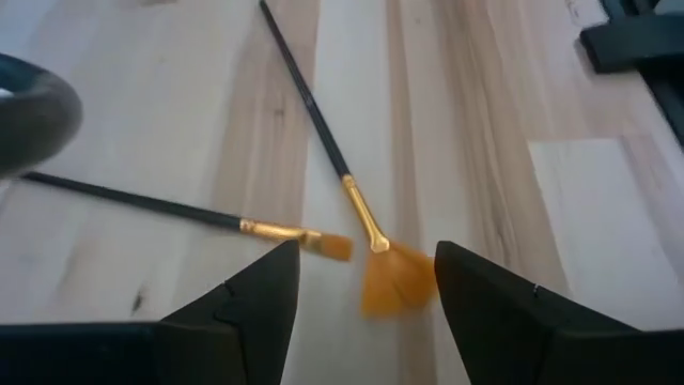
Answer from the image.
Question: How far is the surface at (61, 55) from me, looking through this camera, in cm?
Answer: Approximately 20 centimetres.

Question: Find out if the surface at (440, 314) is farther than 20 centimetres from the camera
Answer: Nope.

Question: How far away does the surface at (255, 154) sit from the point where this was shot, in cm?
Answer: Approximately 15 centimetres.

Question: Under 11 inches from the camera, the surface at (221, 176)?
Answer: Yep.

